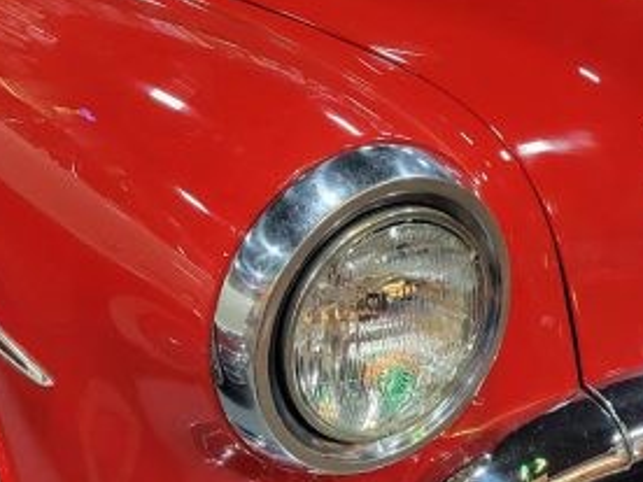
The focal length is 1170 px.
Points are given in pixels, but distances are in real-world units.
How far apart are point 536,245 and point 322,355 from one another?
22 cm

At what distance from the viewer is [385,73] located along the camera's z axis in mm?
1011

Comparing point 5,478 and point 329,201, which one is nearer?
point 329,201

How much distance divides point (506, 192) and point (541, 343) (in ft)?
0.41

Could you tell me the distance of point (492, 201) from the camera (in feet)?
3.03

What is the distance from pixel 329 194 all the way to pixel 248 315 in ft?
0.33

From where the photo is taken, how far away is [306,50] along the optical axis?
104cm

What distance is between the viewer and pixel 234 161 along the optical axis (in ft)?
2.86

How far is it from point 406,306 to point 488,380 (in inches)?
4.1

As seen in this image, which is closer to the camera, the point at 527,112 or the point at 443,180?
the point at 443,180

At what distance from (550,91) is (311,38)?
225 mm

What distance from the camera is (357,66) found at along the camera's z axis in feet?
3.33

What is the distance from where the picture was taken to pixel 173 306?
32.8 inches

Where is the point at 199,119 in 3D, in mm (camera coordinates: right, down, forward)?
(-95, -95, 921)

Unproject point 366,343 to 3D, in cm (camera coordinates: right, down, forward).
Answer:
(3, 7, 85)

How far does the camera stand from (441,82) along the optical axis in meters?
1.02

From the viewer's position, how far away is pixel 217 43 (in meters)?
1.04

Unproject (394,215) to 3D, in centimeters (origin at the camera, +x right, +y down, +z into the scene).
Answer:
(5, -2, 83)

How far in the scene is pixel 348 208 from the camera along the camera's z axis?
0.81 metres

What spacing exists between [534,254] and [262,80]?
264 mm

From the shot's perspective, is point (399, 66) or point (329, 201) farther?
point (399, 66)
